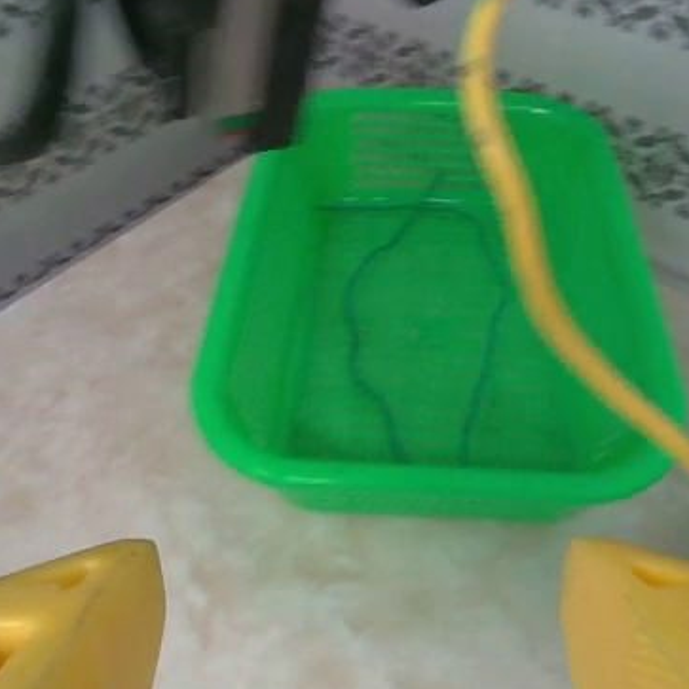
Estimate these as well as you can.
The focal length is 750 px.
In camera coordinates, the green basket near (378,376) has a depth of 52.6 cm.
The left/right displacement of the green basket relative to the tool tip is 1.5 cm right.
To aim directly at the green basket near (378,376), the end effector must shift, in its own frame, down.
